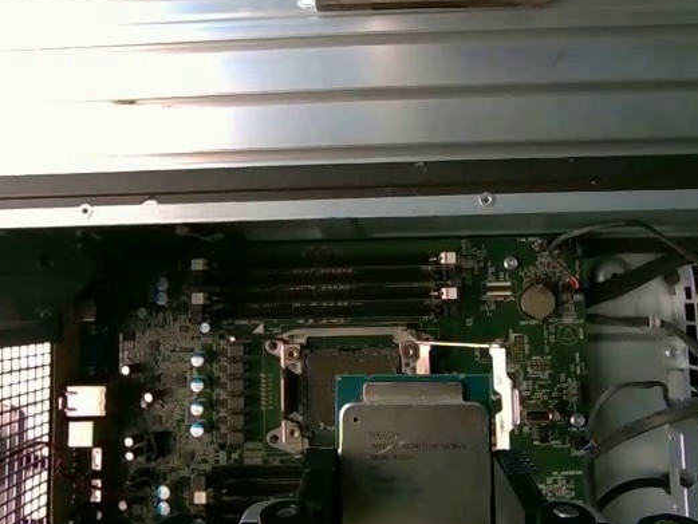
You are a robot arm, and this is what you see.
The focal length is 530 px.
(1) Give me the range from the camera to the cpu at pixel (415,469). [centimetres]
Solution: Close to 14.5 centimetres.
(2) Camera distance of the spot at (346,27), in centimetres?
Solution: Approximately 35.2 centimetres.
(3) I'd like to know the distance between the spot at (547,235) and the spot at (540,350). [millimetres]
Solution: 70 millimetres
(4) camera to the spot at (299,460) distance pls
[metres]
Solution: Somewhere near 0.322 metres.
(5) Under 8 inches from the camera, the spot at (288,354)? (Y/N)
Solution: N
